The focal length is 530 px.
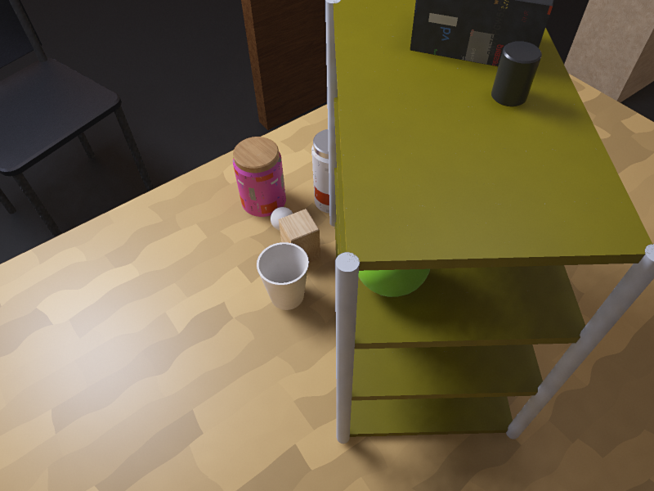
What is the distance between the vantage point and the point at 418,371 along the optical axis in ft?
2.091

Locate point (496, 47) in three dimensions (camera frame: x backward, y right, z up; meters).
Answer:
(-0.534, 0.171, 0.200)

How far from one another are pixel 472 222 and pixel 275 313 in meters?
0.495

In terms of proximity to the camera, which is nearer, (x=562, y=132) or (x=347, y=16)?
(x=562, y=132)

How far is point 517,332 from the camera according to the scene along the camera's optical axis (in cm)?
51.6

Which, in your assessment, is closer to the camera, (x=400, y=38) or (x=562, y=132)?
(x=562, y=132)

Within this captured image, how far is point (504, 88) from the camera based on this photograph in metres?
0.498

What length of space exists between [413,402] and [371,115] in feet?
1.423

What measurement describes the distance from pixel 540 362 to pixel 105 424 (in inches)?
25.45

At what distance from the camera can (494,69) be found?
0.548 m

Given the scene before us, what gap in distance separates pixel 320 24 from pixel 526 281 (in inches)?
71.94

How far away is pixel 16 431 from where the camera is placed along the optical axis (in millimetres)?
750

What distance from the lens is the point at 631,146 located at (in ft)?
3.554

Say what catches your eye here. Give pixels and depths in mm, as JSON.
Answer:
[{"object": "jar", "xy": [259, 176], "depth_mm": 895}, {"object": "cup", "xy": [284, 270], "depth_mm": 870}, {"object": "block", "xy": [302, 233], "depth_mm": 855}, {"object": "cylinder", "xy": [516, 73], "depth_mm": 481}]

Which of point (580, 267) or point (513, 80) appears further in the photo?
point (580, 267)

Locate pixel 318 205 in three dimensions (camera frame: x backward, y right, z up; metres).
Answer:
(-0.980, -0.016, 0.073)

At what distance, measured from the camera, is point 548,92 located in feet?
1.719

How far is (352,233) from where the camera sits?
0.420 meters
